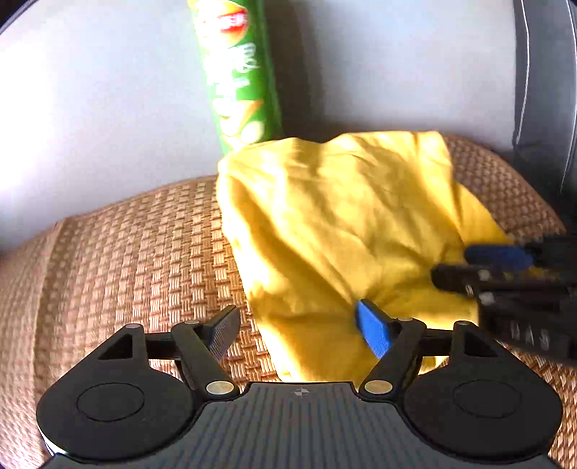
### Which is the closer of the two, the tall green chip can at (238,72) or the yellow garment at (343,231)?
The yellow garment is closest.

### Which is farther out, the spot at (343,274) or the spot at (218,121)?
The more distant is the spot at (218,121).

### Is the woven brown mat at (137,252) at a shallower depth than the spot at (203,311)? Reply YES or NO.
NO.

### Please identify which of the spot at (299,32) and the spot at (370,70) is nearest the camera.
the spot at (299,32)

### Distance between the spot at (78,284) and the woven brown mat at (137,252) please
Somewhere around 8.5 centimeters.

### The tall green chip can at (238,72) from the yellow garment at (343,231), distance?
I'd say 17.3 centimeters.

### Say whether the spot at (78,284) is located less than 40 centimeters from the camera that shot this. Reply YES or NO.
YES.

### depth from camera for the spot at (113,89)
The camera is 21.5 centimeters from the spot at (113,89).

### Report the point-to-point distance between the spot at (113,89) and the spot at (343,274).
They're about 31.6 centimeters apart.

